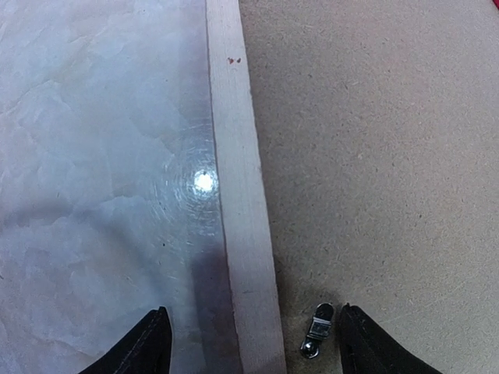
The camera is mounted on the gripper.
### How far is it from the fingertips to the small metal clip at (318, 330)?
Close to 26 millimeters.

